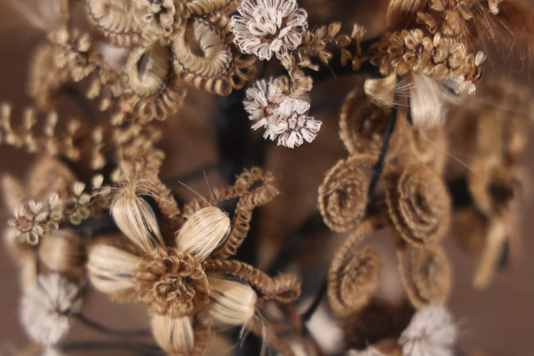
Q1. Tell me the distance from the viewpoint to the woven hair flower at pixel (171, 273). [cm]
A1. 27.7cm

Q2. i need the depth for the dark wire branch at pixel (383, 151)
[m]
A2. 0.292m

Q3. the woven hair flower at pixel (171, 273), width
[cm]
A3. 4.3cm

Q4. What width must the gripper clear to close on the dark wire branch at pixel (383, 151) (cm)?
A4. 0.2cm

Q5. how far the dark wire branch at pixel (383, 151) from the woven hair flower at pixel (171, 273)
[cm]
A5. 6.6cm

